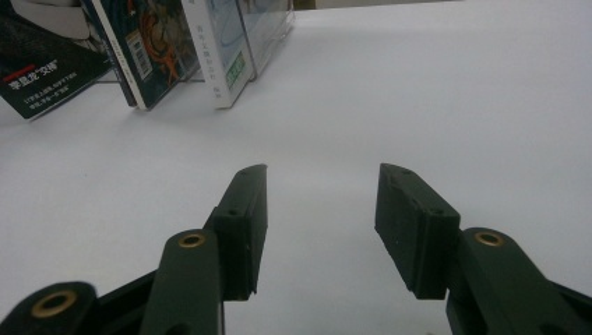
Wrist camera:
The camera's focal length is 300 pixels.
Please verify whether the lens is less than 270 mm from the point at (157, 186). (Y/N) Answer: Y.
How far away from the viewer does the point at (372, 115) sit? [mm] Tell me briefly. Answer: Close to 235 mm.
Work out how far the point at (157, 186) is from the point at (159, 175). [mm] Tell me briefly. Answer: Approximately 12 mm.
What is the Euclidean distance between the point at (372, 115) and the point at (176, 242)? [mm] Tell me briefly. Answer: ~196 mm
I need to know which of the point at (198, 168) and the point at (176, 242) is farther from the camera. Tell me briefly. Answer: It's the point at (198, 168).
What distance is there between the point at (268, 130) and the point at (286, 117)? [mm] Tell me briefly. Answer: 20 mm or so.
